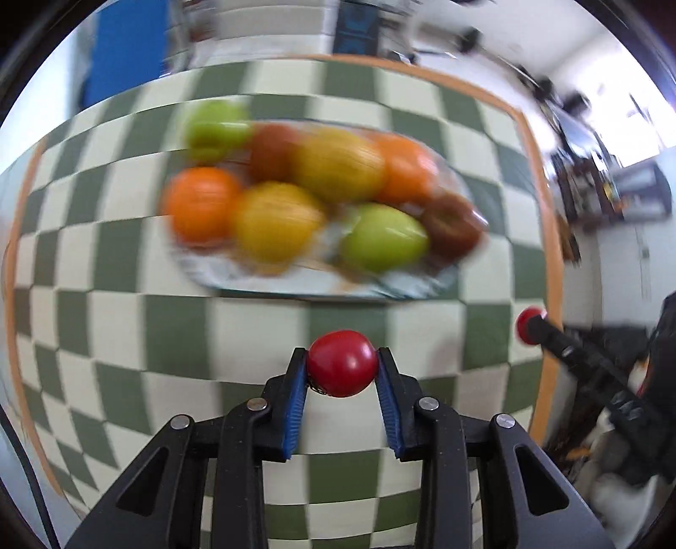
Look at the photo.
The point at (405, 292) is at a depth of 21.2cm.
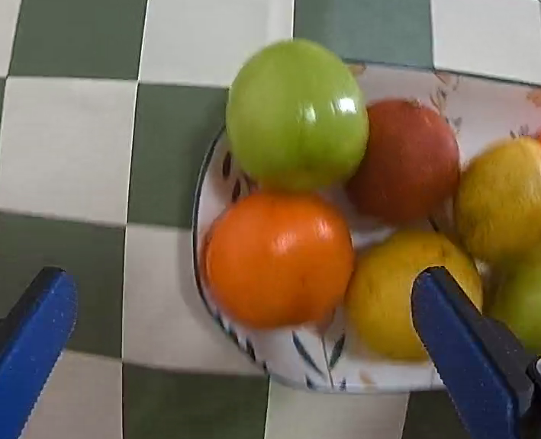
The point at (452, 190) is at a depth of 19.0cm.
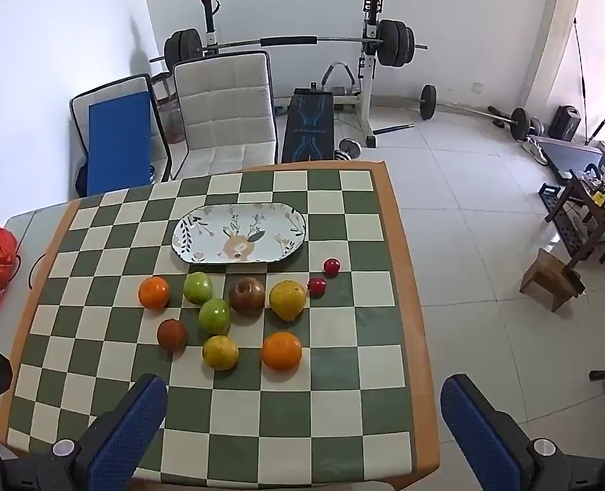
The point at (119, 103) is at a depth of 113.6cm.
